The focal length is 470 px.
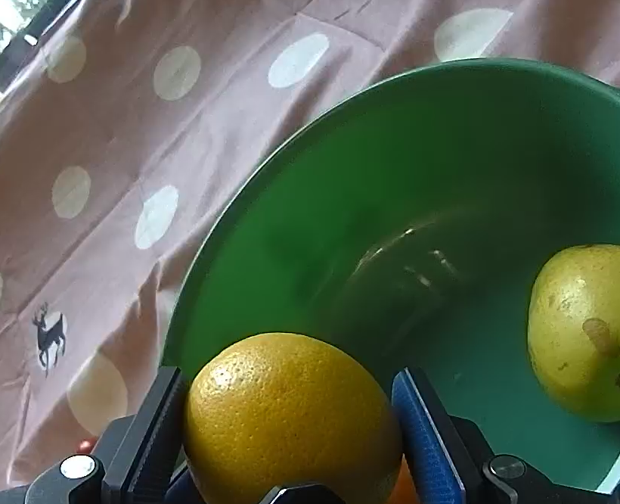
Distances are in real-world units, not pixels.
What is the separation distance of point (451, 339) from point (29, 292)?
1.753ft

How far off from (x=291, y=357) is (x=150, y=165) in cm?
43.7

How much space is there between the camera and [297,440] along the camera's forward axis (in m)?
0.09

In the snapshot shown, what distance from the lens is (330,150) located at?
0.20 metres

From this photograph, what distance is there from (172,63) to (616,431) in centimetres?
54.8

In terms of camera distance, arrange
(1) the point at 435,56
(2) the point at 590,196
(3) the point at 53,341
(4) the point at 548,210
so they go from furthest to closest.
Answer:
1. (3) the point at 53,341
2. (1) the point at 435,56
3. (4) the point at 548,210
4. (2) the point at 590,196

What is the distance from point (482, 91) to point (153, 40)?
1.599ft

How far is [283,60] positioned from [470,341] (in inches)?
12.99

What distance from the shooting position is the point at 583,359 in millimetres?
113

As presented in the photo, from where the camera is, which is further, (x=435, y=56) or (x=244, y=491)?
(x=435, y=56)

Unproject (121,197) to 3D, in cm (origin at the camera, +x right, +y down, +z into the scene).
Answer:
(-21.4, -6.3, 49.8)

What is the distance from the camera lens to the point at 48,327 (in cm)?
48.1

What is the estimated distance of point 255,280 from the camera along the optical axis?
22.1 centimetres

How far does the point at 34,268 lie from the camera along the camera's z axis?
52.8 centimetres

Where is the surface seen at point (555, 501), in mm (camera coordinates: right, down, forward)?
(44, 43, 65)

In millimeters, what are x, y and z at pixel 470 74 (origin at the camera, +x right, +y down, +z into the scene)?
(60, -65, 157)

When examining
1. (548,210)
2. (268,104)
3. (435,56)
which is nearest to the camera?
(548,210)

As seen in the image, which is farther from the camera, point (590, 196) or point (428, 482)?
point (590, 196)

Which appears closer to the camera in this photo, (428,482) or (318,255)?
(428,482)

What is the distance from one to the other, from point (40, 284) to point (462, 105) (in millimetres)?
538

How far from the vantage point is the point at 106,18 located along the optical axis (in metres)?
0.53

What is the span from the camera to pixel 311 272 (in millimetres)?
236

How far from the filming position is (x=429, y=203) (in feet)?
0.70
